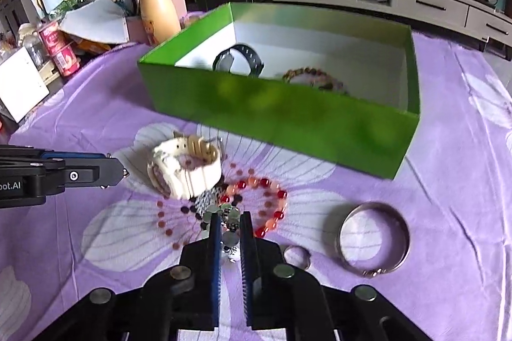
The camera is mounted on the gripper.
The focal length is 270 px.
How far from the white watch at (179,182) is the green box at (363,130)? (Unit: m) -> 0.147 m
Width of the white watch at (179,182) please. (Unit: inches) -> 2.4 in
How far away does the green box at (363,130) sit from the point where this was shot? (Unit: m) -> 0.183 m
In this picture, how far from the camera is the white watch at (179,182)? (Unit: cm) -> 20.2 cm
